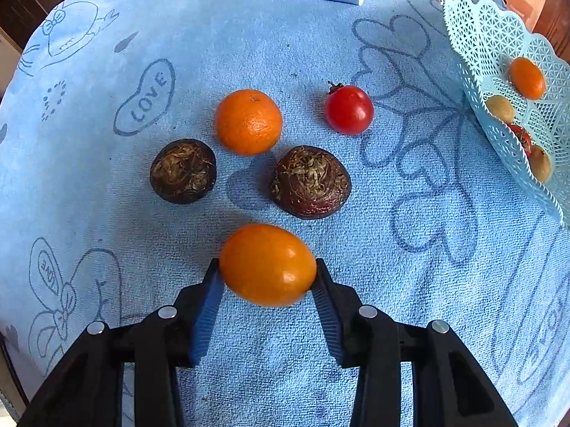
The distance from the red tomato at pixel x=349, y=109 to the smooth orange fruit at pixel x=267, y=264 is 9.2 cm.
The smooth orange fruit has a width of 4.4 cm.
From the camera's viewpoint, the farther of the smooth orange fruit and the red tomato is the red tomato.
